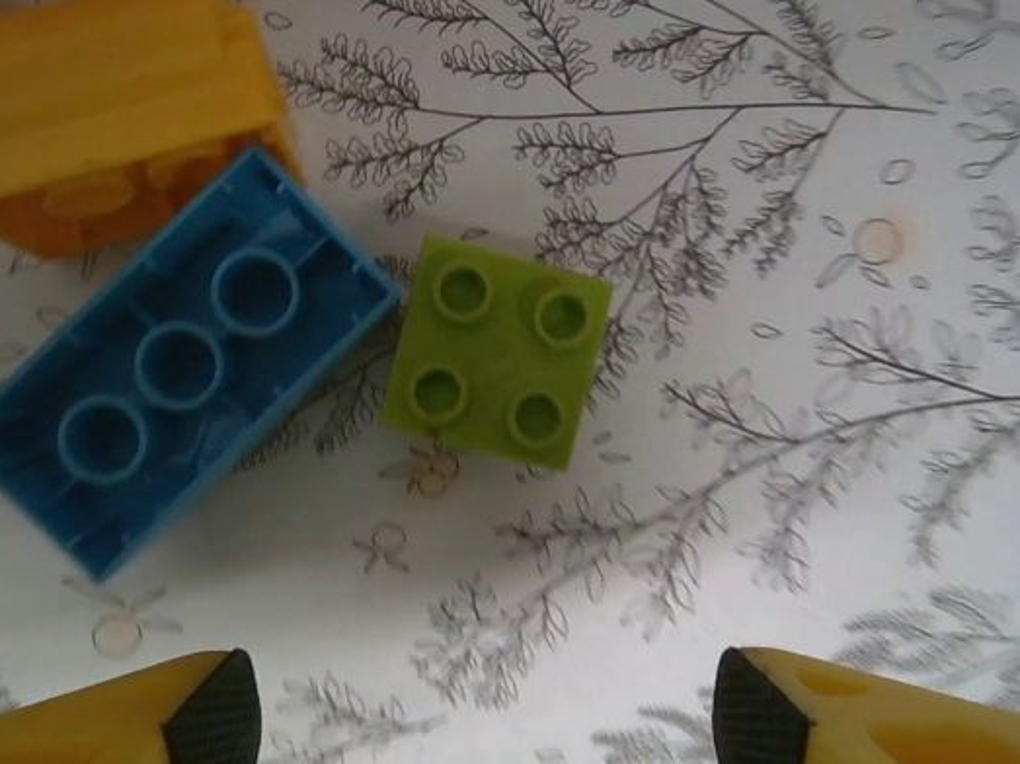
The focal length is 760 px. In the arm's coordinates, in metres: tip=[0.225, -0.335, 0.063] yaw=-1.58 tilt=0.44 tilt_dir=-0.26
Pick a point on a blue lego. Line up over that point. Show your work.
Blue lego: pixel (240, 306)
Spot straight below the gripper: (453, 585)
Offset right in the picture ~ -0.033 m
Offset up in the picture ~ 0.050 m
Picture right, in the arm's axes = (cos(yaw), sin(yaw)) = (cos(-1.58), sin(-1.58)) = (-0.009, -1.000)
Picture up, in the arm's axes = (-sin(yaw), cos(yaw)) = (1.000, -0.009)
Move = offset right * picture right + offset up * picture up = -0.033 * (-0.009, -1.000) + 0.050 * (1.000, -0.009) = (0.050, 0.033) m
Target = tip + move = (0.225, -0.335) + (0.050, 0.033) = (0.275, -0.302) m
Length of the move = sqrt(0.050**2 + 0.033**2) = 0.060 m
Already lined up (within 0.02 m)? 0.060 >= 0.02, so no
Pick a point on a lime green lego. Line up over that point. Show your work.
Lime green lego: pixel (492, 375)
Spot straight below the gripper: (453, 585)
Offset right in the picture ~ 0.006 m
Offset up in the picture ~ 0.039 m
Picture right, in the arm's axes = (cos(yaw), sin(yaw)) = (cos(-1.58), sin(-1.58)) = (-0.009, -1.000)
Picture up, in the arm's axes = (-sin(yaw), cos(yaw)) = (1.000, -0.009)
Move = offset right * picture right + offset up * picture up = 0.006 * (-0.009, -1.000) + 0.039 * (1.000, -0.009) = (0.039, -0.006) m
Target = tip + move = (0.225, -0.335) + (0.039, -0.006) = (0.264, -0.341) m
Length of the move = sqrt(0.039**2 + (-0.006)**2) = 0.039 m
Already lined up (within 0.02 m)? 0.039 >= 0.02, so no
